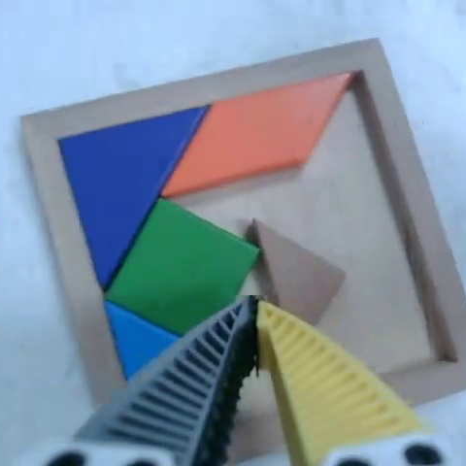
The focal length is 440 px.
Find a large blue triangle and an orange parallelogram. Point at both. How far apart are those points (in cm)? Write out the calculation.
Large blue triangle: at (118, 179), depth ≈ 13.9 cm
Orange parallelogram: at (258, 131), depth ≈ 14.5 cm
Difference in the image plane ≈ 4.7 cm
Depth difference = 14.5 − 13.9 = 0.6 cm
Total distance = √(difference in the image plane² + depth difference²) = √(4.7² + 0.6²) = 4.7 cm
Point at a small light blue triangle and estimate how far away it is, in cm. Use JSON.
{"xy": [138, 335], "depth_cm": 13.6}
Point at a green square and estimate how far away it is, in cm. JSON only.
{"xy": [181, 267], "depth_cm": 13.9}
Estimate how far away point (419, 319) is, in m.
0.15
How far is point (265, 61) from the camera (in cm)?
15.6
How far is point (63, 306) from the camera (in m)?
0.14
